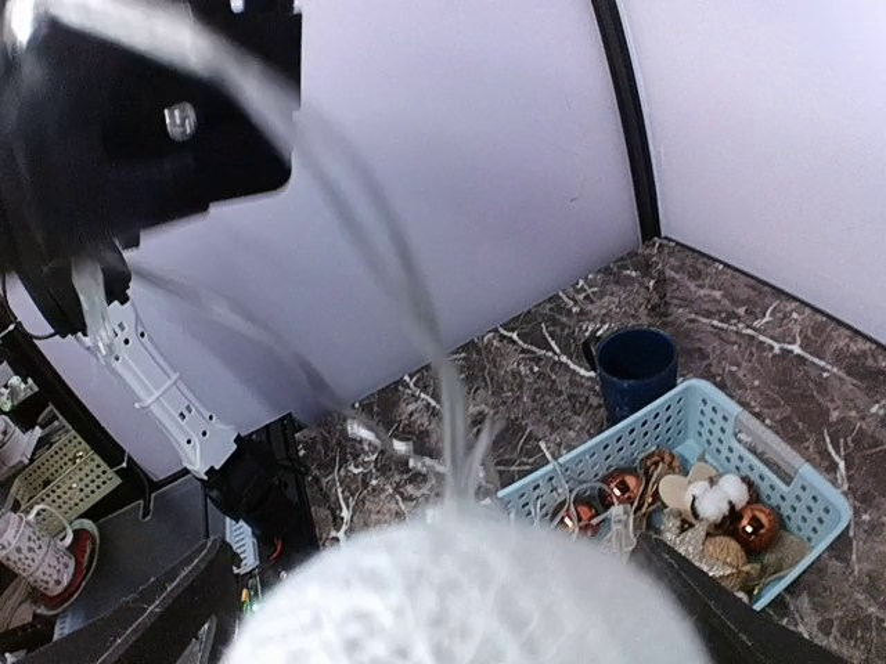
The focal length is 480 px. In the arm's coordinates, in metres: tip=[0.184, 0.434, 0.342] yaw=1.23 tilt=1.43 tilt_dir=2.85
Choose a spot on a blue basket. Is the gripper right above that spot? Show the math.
Blue basket: pixel (694, 421)
Where the gripper would land: below the picture
Offset right in the picture ~ 0.185 m
Offset up in the picture ~ 0.254 m
Picture right, in the arm's axes = (cos(yaw), sin(yaw)) = (cos(1.23), sin(1.23)) = (0.334, 0.942)
Picture up, in the arm's axes = (-sin(yaw), cos(yaw)) = (-0.942, 0.334)
Move = offset right * picture right + offset up * picture up = 0.185 * (0.334, 0.942) + 0.254 * (-0.942, 0.334) = (-0.177, 0.259) m
New position = tip + move = (0.184, 0.434) + (-0.177, 0.259) = (0.007, 0.693) m
Length of the move = sqrt((-0.177)**2 + 0.259**2) = 0.314 m
Lined up (within 0.02 m)? 0.314 >= 0.02, so no
